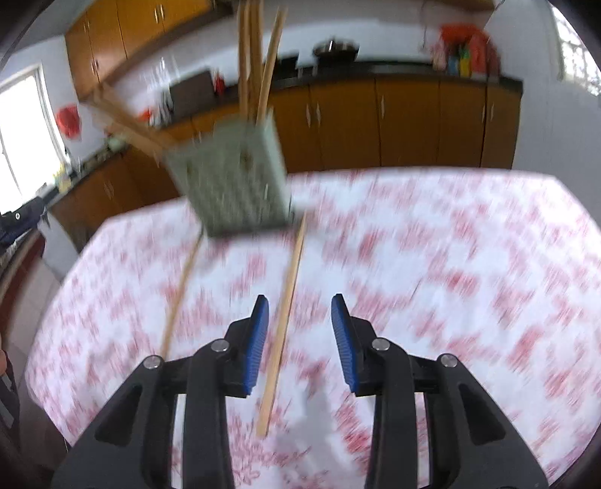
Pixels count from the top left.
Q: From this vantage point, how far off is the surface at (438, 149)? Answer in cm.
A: 122.2 cm
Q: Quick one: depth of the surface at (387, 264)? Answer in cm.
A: 23.0 cm
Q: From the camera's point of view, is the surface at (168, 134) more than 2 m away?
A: no
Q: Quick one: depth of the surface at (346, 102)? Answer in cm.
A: 111.3 cm
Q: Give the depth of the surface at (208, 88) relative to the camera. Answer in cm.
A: 146.1 cm
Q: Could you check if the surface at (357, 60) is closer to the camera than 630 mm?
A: no
